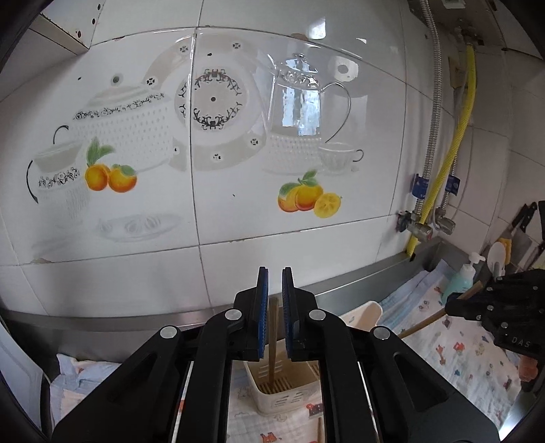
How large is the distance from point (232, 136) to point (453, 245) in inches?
25.88

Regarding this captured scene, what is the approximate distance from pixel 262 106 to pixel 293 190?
0.352 feet

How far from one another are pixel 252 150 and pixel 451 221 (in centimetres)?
46.2

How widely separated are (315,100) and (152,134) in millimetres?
184

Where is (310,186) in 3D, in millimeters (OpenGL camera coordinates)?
(45, 43, -263)

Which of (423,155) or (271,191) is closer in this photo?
(271,191)

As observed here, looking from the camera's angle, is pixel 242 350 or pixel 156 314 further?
pixel 156 314

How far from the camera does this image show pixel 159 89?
0.498 feet

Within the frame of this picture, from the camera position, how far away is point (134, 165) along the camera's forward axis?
0.173 metres

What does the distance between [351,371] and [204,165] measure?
0.687 ft

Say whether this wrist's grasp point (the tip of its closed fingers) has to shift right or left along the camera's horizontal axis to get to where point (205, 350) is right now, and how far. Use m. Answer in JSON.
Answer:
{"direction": "left", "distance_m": 0.023}

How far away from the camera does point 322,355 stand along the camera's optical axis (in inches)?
2.39

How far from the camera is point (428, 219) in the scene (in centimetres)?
41.3

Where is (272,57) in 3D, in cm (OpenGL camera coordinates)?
(-0.3, 17.6, -17.8)

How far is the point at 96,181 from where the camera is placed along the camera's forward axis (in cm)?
15.9

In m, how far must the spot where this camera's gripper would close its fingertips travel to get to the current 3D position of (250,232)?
0.132

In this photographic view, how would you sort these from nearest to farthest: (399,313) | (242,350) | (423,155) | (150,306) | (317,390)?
(242,350) < (317,390) < (150,306) < (423,155) < (399,313)

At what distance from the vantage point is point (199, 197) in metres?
0.215

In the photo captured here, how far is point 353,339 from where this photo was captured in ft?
0.231

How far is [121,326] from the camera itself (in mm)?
216

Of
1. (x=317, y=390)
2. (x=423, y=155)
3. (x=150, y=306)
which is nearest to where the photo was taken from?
(x=317, y=390)

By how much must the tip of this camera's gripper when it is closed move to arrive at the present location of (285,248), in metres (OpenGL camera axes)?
(0.015, -0.004, -0.159)

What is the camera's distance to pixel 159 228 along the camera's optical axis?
8.27 inches

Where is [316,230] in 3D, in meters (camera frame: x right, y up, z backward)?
(0.060, -0.014, -0.299)

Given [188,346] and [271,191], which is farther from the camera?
[271,191]

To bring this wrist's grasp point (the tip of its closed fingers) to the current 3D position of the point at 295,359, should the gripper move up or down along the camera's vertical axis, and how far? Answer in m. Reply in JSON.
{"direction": "down", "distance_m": 0.017}

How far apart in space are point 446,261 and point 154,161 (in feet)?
2.373
